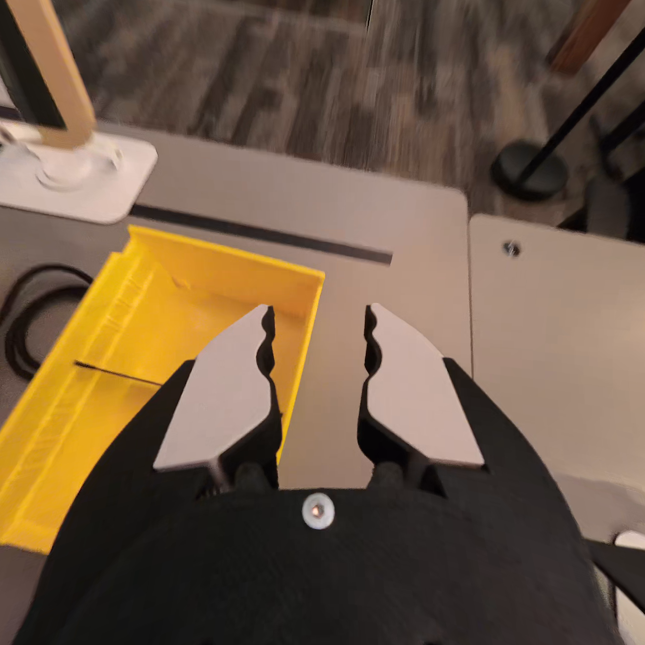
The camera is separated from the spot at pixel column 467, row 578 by 0.04 meters.
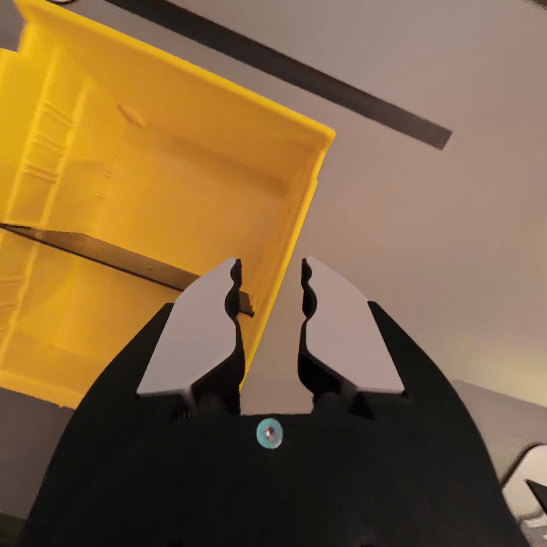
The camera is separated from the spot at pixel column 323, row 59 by 0.25 meters.
